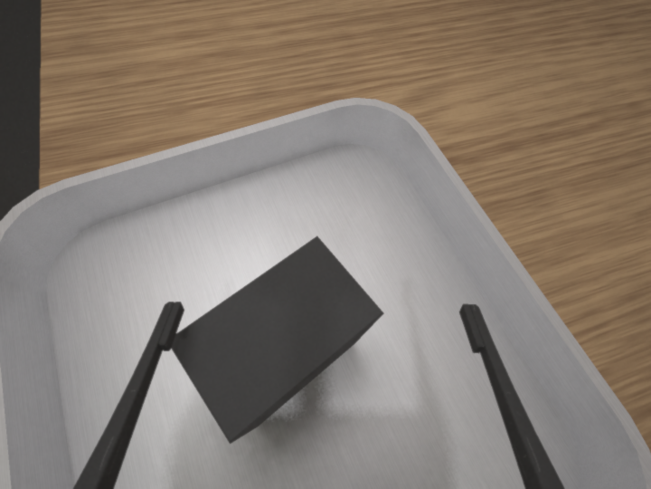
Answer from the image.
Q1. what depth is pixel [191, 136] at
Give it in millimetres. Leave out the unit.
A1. 288

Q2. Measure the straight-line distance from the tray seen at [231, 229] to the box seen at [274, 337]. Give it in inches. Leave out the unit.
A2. 5.3

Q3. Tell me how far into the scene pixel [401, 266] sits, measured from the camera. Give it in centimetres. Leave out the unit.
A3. 24.9

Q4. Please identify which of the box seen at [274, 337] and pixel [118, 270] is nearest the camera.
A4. box seen at [274, 337]

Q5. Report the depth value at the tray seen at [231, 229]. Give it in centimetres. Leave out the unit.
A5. 25.2

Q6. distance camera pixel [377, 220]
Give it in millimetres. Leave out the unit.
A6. 263

